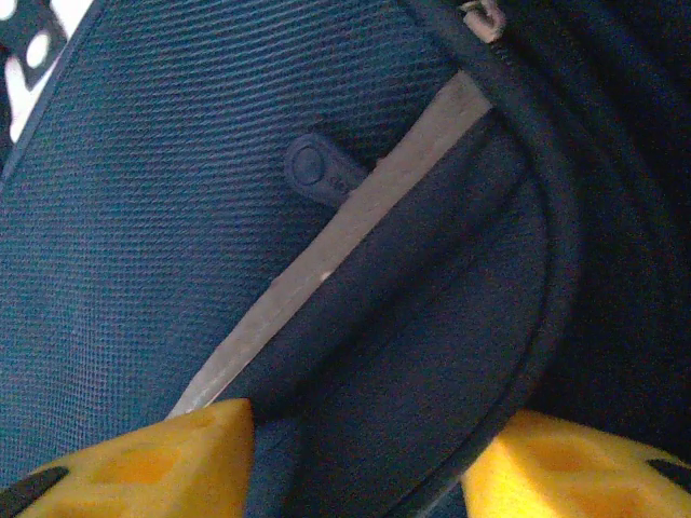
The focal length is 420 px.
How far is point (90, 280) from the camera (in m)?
0.120
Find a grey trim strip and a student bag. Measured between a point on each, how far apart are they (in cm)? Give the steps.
Grey trim strip: at (356, 227), depth ~ 8.5 cm
Student bag: at (162, 237), depth ~ 10.9 cm
Gap in the image plane ~ 5.0 cm
Depth gap = 10.9 - 8.5 = 2.4 cm
Total distance = sqrt(gap in the image plane**2 + depth gap**2) = sqrt(5.0**2 + 2.4**2) = 5.5 cm
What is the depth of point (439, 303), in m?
0.085
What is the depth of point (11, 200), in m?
0.137
